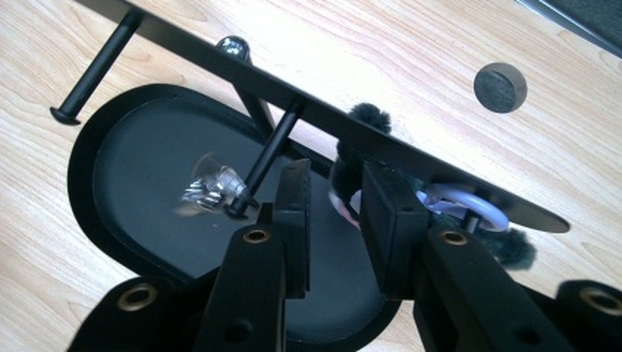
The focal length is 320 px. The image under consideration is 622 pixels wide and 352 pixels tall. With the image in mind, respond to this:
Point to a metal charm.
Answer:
[209,188]

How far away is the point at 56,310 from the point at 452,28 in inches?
17.50

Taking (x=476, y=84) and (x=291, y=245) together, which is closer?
(x=291, y=245)

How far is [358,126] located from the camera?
0.095 m

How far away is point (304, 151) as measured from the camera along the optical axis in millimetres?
278

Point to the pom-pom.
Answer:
[363, 113]

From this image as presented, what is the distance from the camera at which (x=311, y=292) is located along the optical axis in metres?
0.275

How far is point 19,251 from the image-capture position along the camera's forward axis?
28.3cm

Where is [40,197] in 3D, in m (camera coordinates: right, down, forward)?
(-0.246, 0.020, 0.288)

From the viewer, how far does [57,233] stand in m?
0.284

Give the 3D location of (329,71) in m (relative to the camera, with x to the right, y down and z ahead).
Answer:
(0.018, -0.099, 0.301)

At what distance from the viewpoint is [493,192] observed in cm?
8.0

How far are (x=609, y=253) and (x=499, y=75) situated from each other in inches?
7.34

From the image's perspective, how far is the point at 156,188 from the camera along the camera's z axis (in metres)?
0.285

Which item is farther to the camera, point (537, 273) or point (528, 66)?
point (528, 66)

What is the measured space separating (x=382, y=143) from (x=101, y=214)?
0.292 meters

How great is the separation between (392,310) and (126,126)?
0.924 feet

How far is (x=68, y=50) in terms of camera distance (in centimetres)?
30.4

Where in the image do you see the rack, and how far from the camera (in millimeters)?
[220, 62], 104 millimeters

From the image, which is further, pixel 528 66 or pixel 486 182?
pixel 528 66
